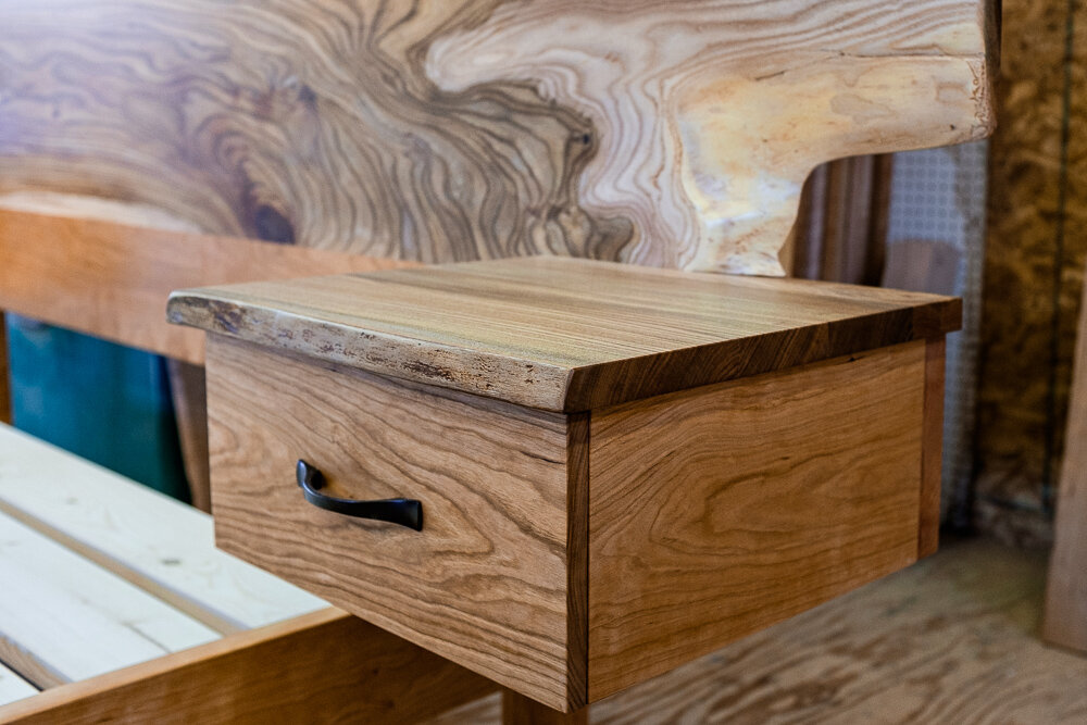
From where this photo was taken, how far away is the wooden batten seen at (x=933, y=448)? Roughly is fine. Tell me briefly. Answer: I'd estimate 5 feet.
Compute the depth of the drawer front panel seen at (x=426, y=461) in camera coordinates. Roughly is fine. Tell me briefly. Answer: Estimated at 4 feet.
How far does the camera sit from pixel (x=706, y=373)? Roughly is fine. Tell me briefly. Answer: The depth is 4 feet.
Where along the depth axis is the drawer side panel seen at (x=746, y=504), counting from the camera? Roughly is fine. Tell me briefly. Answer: Around 4 feet.
